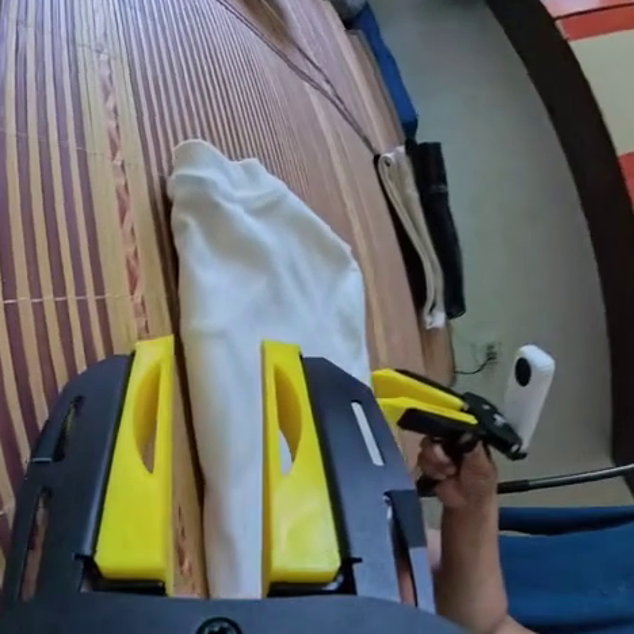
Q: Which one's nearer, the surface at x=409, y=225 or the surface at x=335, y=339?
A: the surface at x=335, y=339
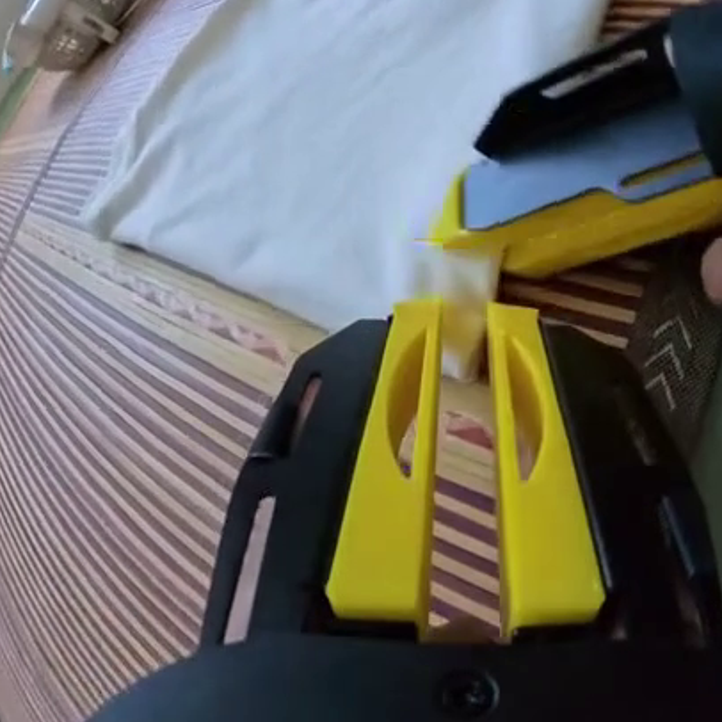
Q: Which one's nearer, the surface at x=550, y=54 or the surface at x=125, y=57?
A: the surface at x=550, y=54
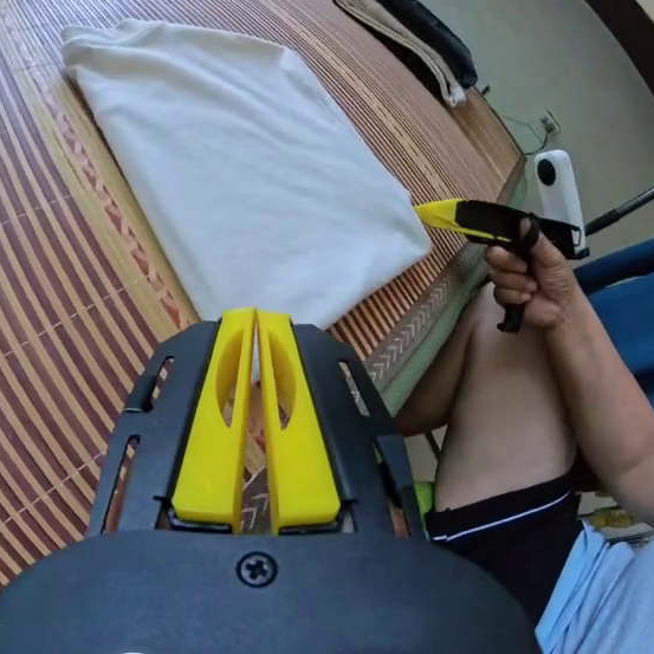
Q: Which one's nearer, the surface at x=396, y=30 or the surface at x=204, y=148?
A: the surface at x=204, y=148
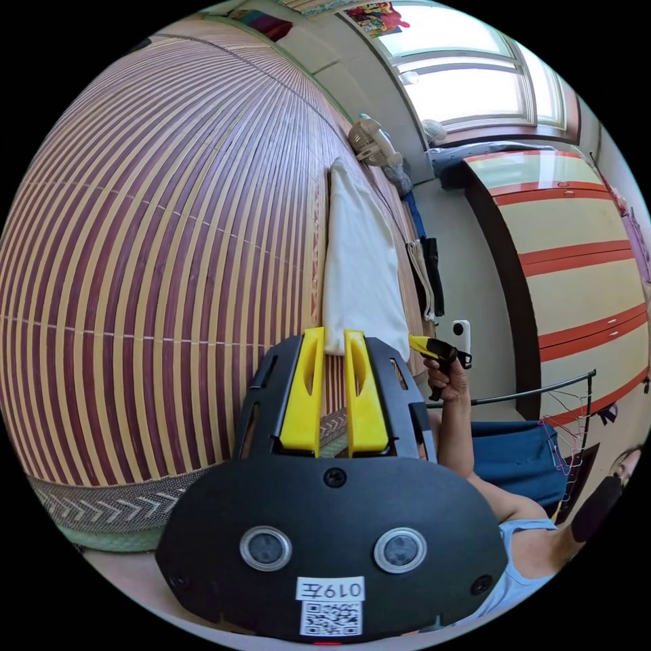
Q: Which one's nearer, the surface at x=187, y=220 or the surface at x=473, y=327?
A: the surface at x=187, y=220
